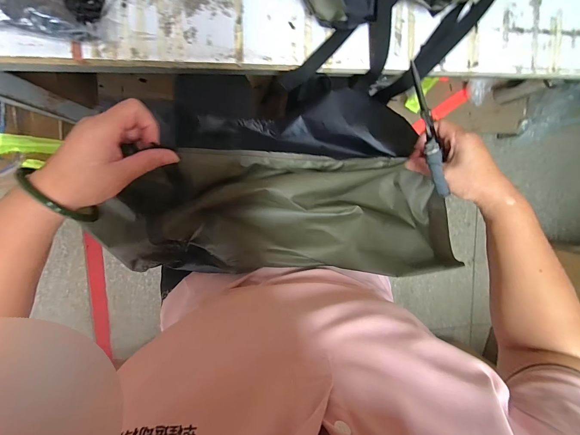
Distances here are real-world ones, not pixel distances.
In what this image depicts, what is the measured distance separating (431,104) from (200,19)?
0.899m

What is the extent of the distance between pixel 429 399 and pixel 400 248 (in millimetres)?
245

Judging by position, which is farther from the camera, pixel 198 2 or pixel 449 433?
pixel 198 2

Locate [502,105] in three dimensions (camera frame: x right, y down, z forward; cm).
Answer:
(74.0, -39.2, 100.5)

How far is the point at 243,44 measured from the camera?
36.3 centimetres

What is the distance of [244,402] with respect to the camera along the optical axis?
20.3cm

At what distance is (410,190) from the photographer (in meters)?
0.456

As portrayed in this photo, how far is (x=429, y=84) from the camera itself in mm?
922

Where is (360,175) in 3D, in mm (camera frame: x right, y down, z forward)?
(96, -57, 393)

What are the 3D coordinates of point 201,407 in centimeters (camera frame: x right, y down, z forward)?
(-6.0, 12.9, 19.6)

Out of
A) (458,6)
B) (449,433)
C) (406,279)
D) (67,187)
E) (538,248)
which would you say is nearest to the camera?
(449,433)

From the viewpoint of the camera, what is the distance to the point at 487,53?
40.5 centimetres

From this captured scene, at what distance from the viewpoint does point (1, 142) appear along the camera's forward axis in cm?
54.6

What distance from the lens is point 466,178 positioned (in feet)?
1.159

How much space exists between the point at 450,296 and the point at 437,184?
112.4 cm

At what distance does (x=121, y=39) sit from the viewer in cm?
34.1

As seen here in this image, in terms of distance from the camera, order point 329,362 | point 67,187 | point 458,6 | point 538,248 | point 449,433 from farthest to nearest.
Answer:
point 458,6 → point 538,248 → point 67,187 → point 329,362 → point 449,433

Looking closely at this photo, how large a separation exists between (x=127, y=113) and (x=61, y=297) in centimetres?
113.5

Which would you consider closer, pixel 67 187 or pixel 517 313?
pixel 67 187

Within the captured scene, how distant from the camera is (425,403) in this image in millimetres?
194

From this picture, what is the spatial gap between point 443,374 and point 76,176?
0.334 m

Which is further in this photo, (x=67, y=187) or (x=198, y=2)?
(x=198, y=2)

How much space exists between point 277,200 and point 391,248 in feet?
0.597
